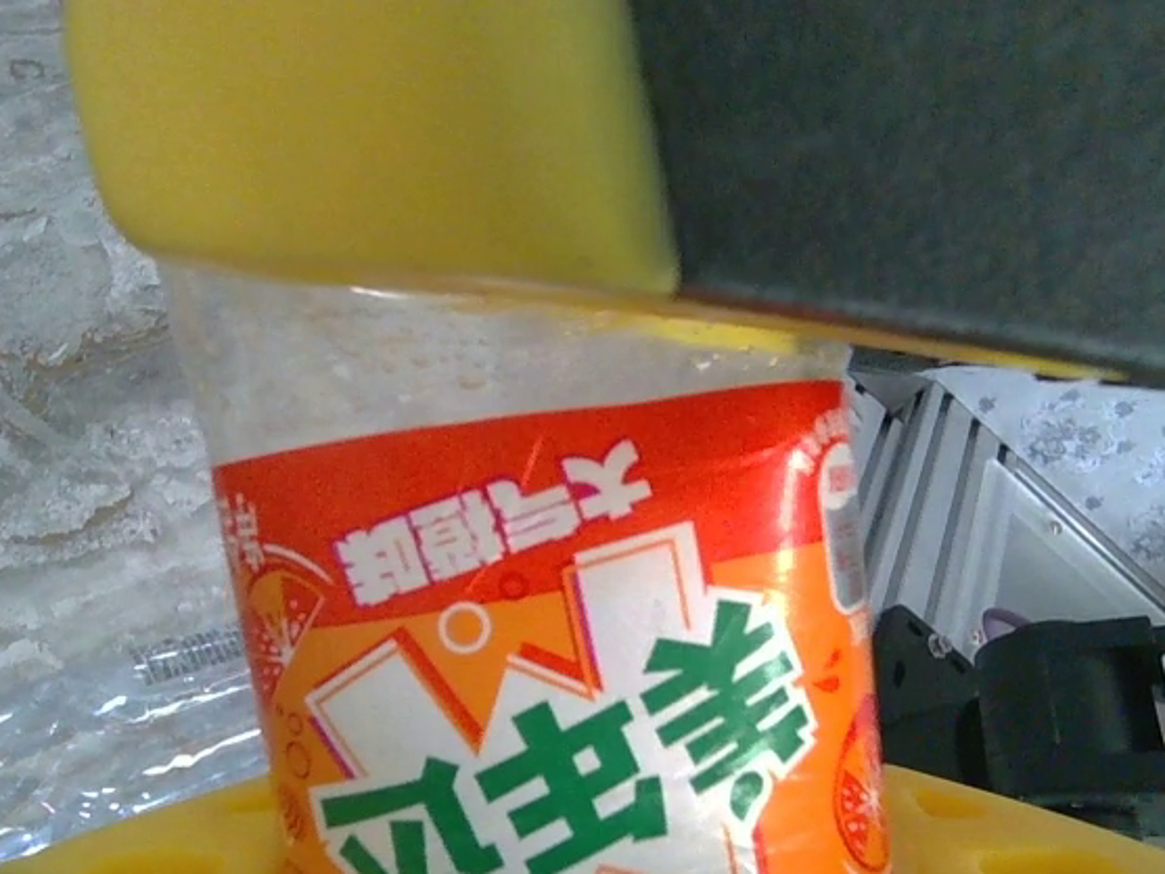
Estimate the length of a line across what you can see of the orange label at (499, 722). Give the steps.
Real size ≈ 4.3 cm
Endpoints: (270, 750), (868, 679)
Size in pixels = √((868 - 270)² + (750 - 679)²) = 602 px
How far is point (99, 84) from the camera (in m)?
0.047
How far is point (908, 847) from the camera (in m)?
0.073
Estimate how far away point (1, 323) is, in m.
0.303
